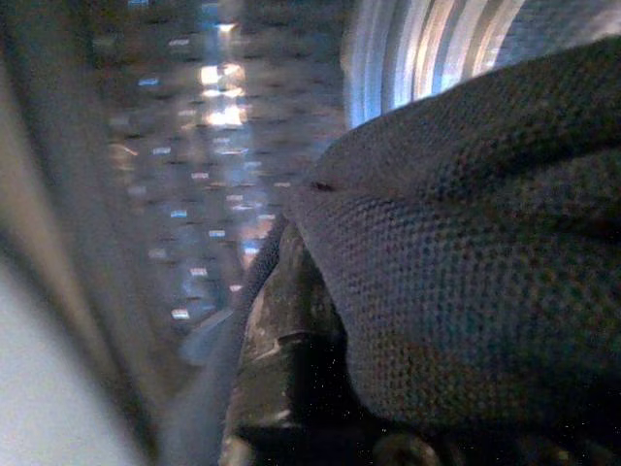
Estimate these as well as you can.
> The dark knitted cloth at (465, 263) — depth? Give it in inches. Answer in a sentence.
Measured from the camera, the dark knitted cloth at (465, 263) is 2.0 inches away.
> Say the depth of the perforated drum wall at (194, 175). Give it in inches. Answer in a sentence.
The perforated drum wall at (194, 175) has a depth from the camera of 14.8 inches.
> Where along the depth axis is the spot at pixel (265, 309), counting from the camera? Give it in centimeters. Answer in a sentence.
The spot at pixel (265, 309) is at a depth of 6.3 centimeters.
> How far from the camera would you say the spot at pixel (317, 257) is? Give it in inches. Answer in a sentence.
The z-distance from the camera to the spot at pixel (317, 257) is 2.4 inches.
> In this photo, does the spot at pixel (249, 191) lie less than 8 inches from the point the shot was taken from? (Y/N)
N.
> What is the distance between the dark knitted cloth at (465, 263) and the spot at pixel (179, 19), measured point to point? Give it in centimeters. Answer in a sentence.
distance from the dark knitted cloth at (465, 263) to the spot at pixel (179, 19) is roughly 38.6 centimeters
